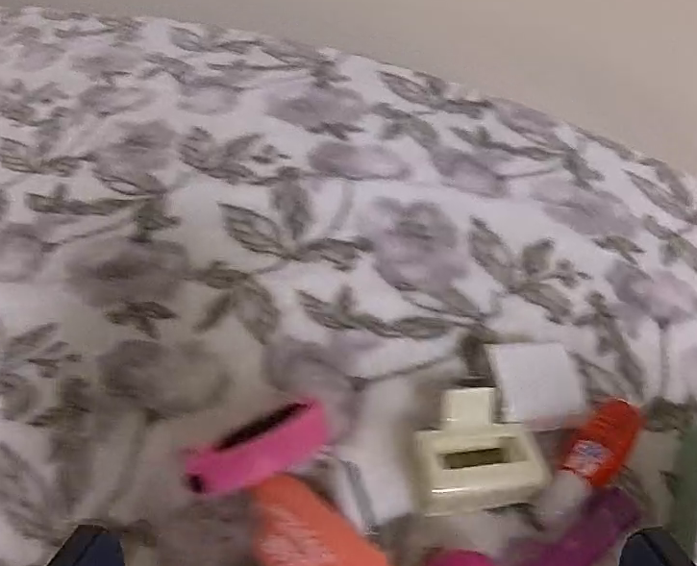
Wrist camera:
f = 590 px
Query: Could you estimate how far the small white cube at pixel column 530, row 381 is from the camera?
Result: 26.1 centimeters
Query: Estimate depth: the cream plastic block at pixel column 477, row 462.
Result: 23.6 centimeters
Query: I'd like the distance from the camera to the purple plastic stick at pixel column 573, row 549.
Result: 22.4 centimeters
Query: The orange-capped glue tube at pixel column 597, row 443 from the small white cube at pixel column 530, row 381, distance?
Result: 4.4 centimeters
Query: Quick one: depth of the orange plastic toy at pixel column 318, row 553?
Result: 18.7 centimeters
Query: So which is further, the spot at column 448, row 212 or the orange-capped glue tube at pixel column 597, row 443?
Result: The spot at column 448, row 212
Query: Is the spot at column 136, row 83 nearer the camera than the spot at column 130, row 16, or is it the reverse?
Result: The spot at column 136, row 83
